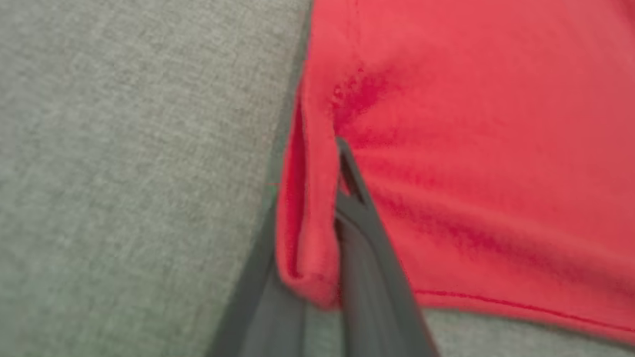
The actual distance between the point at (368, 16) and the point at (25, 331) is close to 128 mm.
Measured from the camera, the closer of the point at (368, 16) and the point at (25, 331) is the point at (25, 331).
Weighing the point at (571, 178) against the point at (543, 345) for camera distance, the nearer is the point at (543, 345).
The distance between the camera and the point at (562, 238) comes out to 120 mm.
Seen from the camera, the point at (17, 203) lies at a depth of 78 mm.
